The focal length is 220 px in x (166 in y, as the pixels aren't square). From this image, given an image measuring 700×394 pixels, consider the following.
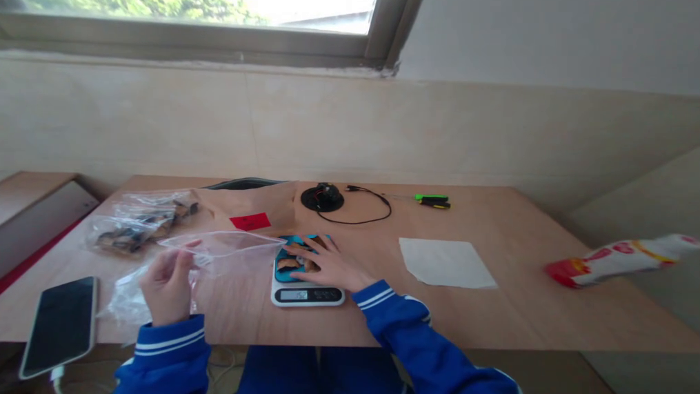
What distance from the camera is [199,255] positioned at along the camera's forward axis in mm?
256

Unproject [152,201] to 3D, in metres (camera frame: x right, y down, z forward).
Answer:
(-0.463, 0.015, 0.435)

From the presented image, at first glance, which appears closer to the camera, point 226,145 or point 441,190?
point 226,145

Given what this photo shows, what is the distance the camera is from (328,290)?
41.0 cm

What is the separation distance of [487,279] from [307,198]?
0.46m

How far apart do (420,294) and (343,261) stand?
178mm

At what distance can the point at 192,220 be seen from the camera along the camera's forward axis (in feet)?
1.55

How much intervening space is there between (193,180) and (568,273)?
3.058ft

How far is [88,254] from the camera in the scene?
34.5 centimetres

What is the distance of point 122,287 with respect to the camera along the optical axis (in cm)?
30.5

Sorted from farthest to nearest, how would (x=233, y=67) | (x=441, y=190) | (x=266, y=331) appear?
(x=441, y=190) > (x=233, y=67) > (x=266, y=331)

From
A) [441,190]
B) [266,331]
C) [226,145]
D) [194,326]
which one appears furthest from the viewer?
[441,190]

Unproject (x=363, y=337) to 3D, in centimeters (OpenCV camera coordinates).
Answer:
(1.8, 29.9, 36.7)

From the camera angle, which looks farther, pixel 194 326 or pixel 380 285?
pixel 380 285

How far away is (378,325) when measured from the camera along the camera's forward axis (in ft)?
1.09

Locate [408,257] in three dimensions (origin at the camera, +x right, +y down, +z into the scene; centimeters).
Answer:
(12.4, 18.0, 53.1)

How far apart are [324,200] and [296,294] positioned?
1.004 feet

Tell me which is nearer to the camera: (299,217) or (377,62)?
(377,62)

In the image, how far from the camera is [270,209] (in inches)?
15.22

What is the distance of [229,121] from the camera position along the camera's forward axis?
492 mm

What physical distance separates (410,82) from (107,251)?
79.1cm

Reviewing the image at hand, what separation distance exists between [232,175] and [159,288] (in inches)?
18.52

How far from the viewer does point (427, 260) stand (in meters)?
0.53
